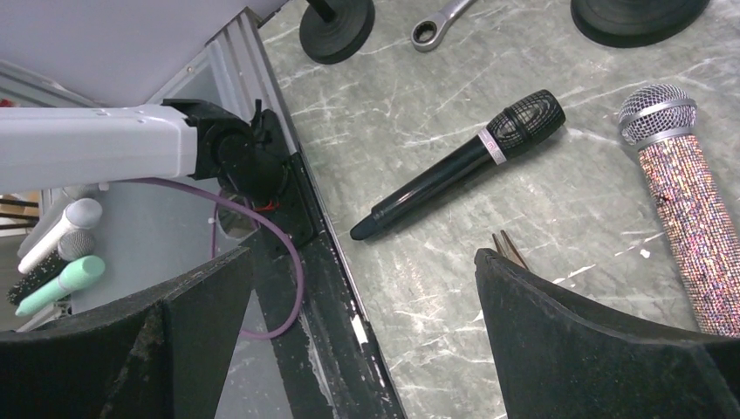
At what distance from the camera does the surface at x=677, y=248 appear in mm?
278 mm
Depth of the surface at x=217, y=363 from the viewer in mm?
118 mm
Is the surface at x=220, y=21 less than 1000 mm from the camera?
yes
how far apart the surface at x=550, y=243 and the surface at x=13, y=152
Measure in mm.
423 mm
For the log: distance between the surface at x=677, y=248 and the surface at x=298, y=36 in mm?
502 mm
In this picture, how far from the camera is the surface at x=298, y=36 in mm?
533 mm
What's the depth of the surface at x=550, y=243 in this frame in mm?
341 mm
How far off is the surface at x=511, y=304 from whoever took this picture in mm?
108 mm
